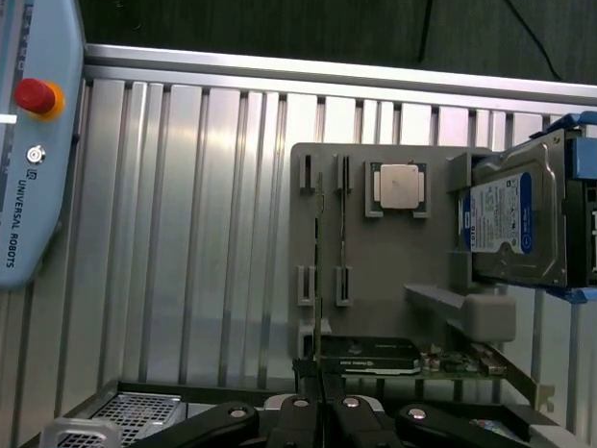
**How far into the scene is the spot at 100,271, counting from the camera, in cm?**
37.5 cm or so.

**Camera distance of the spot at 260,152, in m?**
The camera is 0.389 m from the spot at 260,152.

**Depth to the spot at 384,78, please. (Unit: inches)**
Looks like 15.6 in.

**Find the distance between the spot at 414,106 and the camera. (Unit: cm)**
Somewhere near 39.6 cm.

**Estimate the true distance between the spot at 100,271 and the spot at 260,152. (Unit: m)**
~0.200 m

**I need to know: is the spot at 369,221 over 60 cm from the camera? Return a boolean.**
false

